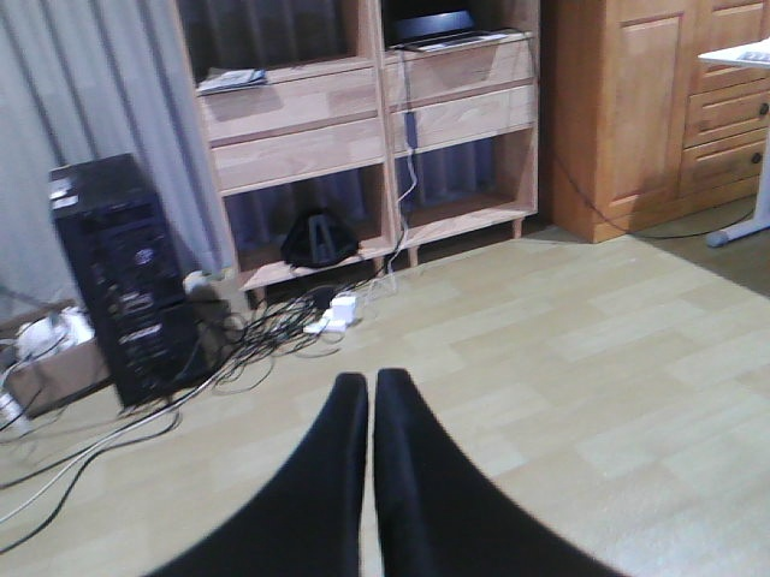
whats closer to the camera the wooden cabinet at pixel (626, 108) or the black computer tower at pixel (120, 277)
The black computer tower
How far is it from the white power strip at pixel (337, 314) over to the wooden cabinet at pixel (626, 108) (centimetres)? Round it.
Approx. 122 cm
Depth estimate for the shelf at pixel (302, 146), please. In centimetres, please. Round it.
Approx. 190 cm
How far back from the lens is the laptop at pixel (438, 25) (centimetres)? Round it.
Approx. 208 cm
